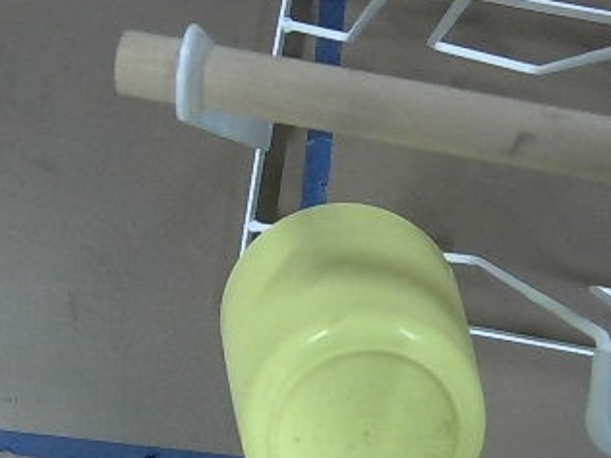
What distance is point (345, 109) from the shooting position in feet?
0.602

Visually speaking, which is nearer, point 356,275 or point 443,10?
point 356,275

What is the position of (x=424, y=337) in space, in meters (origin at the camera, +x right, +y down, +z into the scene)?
(0.027, 0.024, 0.200)

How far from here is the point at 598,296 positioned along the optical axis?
351 millimetres

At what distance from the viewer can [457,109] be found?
18.2 centimetres

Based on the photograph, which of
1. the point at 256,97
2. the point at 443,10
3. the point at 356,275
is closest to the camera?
the point at 256,97

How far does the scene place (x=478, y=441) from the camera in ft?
0.672

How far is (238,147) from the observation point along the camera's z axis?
361 millimetres

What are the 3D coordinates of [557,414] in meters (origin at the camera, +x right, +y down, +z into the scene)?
(0.103, 0.075, 0.355)

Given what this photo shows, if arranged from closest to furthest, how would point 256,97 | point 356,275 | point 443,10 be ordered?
point 256,97, point 356,275, point 443,10

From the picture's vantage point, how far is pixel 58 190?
0.367 metres

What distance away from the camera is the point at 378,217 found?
0.260 m

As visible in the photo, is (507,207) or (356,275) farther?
(507,207)

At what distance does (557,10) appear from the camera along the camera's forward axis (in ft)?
1.139

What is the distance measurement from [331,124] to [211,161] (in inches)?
7.15

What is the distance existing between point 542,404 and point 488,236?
7.2 centimetres

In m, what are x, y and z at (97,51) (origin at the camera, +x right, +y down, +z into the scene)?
(-0.082, -0.070, 0.364)

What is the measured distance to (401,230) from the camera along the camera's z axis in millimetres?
255

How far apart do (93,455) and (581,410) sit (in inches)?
7.90

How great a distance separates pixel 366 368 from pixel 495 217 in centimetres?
17.2

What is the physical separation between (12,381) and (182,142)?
121 mm

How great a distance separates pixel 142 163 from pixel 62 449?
12.2 cm

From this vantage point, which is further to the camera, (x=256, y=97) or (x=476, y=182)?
(x=476, y=182)
